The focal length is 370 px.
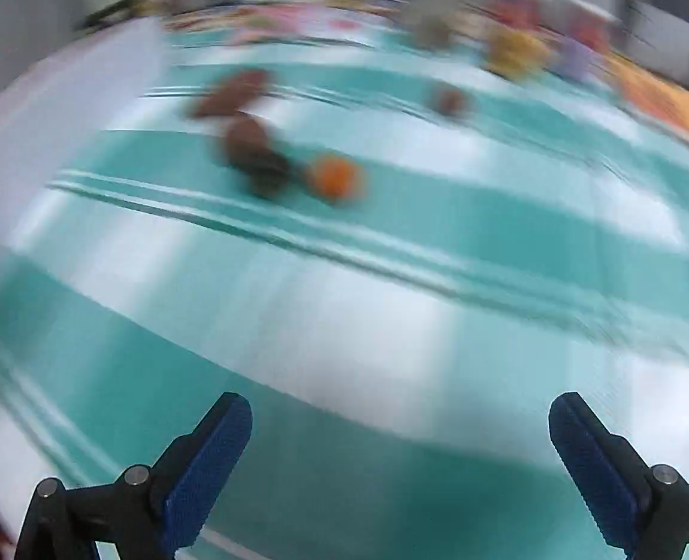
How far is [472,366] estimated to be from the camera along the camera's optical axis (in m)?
0.16

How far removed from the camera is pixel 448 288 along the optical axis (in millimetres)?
188

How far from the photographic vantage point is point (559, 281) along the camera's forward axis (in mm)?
186

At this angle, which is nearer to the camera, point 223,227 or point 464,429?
point 464,429

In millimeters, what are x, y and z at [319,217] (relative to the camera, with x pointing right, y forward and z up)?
(-16, 224, 38)

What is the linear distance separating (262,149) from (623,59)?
1.31 meters

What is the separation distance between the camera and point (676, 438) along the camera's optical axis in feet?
0.39

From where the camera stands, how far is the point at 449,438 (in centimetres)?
14.2

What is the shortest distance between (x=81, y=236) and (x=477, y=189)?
300 millimetres

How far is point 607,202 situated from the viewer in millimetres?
226

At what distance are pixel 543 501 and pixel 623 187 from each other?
0.26 meters

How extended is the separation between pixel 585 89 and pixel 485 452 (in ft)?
1.56

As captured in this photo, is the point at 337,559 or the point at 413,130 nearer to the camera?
the point at 337,559

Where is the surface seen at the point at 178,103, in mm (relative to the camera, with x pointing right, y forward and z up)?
(-195, 357, 199)

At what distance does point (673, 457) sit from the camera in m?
0.12

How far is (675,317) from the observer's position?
162mm

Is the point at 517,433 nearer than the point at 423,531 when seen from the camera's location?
No

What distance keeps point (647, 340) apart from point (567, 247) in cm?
7.9

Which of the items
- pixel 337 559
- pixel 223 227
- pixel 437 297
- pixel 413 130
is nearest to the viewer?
pixel 337 559

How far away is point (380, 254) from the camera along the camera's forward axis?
0.670 feet

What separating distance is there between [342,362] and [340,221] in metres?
0.09

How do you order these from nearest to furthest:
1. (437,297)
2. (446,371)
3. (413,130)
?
(446,371)
(437,297)
(413,130)

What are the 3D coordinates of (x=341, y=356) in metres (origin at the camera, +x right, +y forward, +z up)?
(-0.002, 0.169, -0.035)
